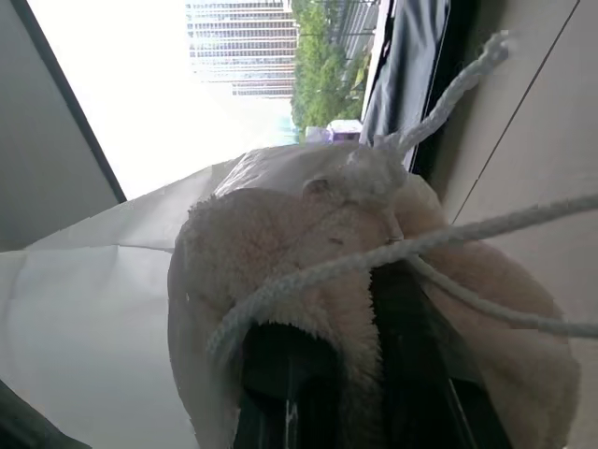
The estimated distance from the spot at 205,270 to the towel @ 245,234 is 0.011 m.
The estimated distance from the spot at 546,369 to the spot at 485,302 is 0.017 m.
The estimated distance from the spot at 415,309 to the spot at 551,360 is 0.039 m.
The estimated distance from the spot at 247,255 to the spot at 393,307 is 0.028 m.
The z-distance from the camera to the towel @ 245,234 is 0.073 m.
